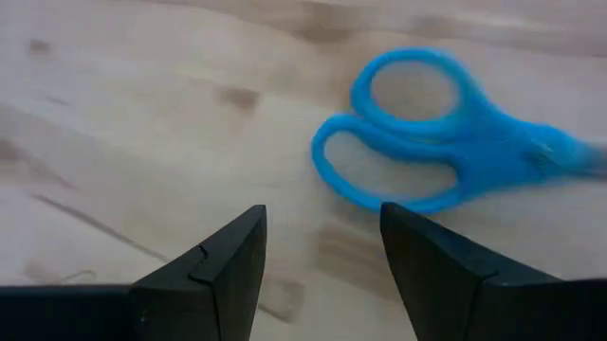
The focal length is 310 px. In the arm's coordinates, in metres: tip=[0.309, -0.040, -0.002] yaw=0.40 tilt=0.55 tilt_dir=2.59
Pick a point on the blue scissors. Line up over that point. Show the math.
Blue scissors: at (446, 142)
Spot straight below the gripper: (340, 217)
Offset right in the image ≈ 0.040 m
Offset up in the image ≈ 0.028 m
Image right, in the arm's axes = (cos(yaw), sin(yaw)) = (cos(0.40), sin(0.40)) = (0.921, 0.389)
Image up, in the arm's axes = (-sin(yaw), cos(yaw)) = (-0.389, 0.921)
Move = offset right × image right + offset up × image up = 0.040 × (0.921, 0.389) + 0.028 × (-0.389, 0.921) = (0.026, 0.041) m
Goal = tip + move = (0.309, -0.040) + (0.026, 0.041) = (0.335, 0.001) m
Length of the move = √(0.026² + 0.041²) = 0.049 m
Lined up to begin with (within 0.02 m)? 0.049 ≥ 0.02, so no
